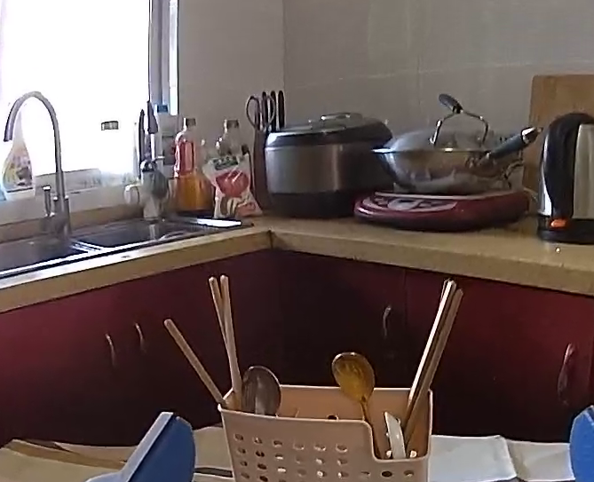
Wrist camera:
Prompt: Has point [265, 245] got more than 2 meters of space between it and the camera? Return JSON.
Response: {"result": false}

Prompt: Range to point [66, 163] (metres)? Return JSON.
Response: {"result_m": 1.5}

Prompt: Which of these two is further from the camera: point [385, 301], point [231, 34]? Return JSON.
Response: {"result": "point [231, 34]"}

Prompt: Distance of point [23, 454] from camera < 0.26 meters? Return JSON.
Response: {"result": false}

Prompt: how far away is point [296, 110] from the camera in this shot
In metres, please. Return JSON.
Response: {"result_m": 1.9}

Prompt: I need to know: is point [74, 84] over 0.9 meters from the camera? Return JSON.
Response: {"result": true}

